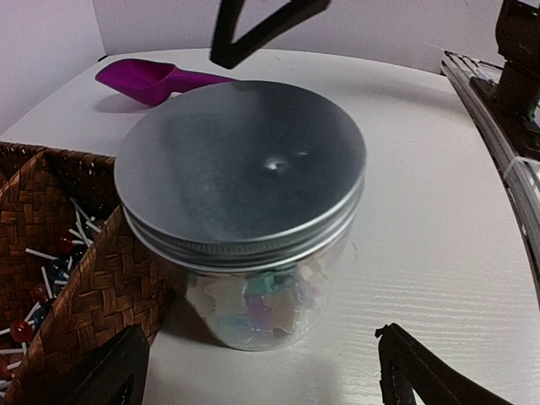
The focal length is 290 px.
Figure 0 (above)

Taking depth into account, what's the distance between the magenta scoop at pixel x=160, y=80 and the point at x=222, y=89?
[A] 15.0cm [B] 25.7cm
[B] 25.7cm
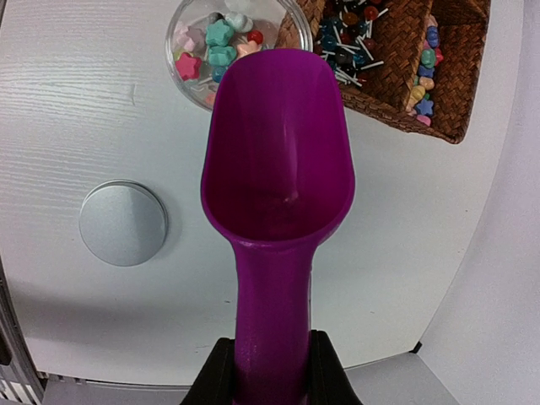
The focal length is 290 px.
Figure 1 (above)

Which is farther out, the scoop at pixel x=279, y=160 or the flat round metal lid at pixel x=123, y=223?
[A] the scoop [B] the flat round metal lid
[B] the flat round metal lid
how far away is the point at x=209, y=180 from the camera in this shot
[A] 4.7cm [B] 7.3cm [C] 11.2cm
[C] 11.2cm
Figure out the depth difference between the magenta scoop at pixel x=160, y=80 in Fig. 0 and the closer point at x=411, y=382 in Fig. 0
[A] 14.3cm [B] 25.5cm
[B] 25.5cm
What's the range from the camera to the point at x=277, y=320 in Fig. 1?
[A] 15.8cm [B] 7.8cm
[B] 7.8cm
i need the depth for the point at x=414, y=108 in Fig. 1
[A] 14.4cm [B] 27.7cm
[B] 27.7cm
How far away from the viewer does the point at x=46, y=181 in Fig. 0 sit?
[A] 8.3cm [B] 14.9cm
[B] 14.9cm
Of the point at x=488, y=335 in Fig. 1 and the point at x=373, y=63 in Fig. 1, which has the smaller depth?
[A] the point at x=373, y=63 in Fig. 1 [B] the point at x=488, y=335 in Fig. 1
[A] the point at x=373, y=63 in Fig. 1
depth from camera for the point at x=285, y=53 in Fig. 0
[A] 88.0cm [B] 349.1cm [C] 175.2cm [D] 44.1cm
[D] 44.1cm
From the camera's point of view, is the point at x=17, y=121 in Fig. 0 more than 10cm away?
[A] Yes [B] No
[A] Yes
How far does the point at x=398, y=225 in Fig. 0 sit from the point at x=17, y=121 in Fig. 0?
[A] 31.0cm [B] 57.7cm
[B] 57.7cm
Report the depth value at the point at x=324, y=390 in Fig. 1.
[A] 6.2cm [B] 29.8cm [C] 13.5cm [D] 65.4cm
[A] 6.2cm
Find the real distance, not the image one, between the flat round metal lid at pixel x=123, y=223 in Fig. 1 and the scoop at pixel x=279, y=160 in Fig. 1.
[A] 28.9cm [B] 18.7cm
[B] 18.7cm
